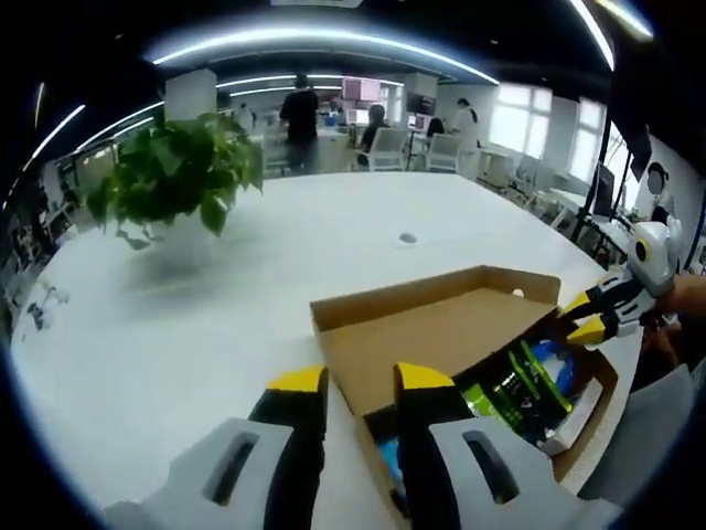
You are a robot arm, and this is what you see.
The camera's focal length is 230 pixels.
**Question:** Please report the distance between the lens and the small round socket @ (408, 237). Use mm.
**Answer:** Around 527 mm.

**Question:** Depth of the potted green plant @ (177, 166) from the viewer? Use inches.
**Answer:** Roughly 8.7 in.

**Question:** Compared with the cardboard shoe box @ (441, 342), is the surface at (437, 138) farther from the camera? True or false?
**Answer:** true

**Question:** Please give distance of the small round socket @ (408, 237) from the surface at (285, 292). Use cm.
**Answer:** They're about 30.3 cm apart.

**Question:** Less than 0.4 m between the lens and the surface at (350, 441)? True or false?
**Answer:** true

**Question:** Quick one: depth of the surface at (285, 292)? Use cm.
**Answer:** About 36.0 cm from the camera.

